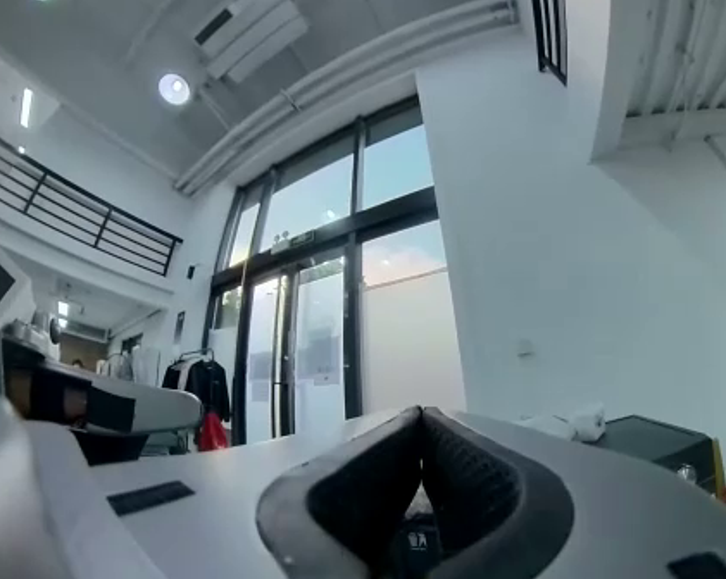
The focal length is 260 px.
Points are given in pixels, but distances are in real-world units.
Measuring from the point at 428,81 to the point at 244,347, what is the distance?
12.082 feet

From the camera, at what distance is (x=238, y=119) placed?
13.400 feet

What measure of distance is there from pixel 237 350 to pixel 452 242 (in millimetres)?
2681

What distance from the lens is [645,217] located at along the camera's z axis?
961mm

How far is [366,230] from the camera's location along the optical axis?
2.498 metres

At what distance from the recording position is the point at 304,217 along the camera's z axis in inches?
124.06

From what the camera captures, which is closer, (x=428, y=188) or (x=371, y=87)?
(x=428, y=188)

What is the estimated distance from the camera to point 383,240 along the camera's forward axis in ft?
7.984

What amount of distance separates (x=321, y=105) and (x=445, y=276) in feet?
10.166

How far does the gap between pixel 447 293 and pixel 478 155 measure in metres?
1.118

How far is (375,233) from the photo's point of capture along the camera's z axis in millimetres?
2487

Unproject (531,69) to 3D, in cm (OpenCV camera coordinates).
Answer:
(151.9, -218.7, 172.1)

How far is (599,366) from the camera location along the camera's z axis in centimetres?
96.4

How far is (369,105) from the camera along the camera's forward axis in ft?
10.372

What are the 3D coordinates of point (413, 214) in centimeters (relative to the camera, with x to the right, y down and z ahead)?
(43.2, -67.5, 225.2)

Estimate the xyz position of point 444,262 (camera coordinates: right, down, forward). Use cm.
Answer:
(64.3, -21.7, 201.2)

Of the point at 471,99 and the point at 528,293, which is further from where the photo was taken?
the point at 471,99

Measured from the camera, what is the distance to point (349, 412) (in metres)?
2.005

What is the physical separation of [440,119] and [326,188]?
5.161 ft

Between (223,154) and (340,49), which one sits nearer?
(340,49)

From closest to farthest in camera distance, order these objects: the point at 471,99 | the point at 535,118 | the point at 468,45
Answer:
the point at 535,118, the point at 471,99, the point at 468,45

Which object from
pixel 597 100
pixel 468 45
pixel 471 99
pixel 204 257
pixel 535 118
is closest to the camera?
pixel 597 100

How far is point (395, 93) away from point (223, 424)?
14.828 ft
